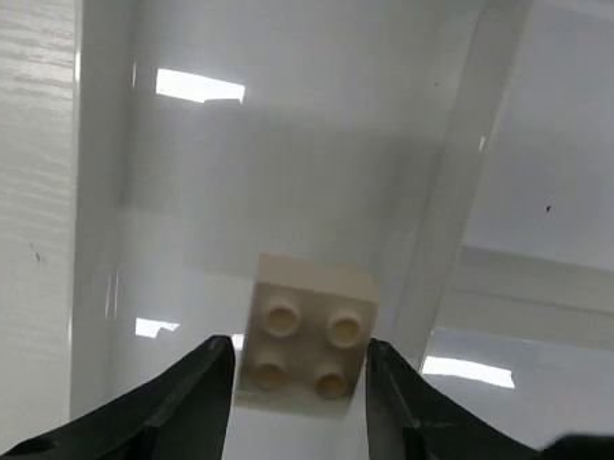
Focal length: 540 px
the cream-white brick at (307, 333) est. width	0.031 metres
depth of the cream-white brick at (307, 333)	0.135 metres
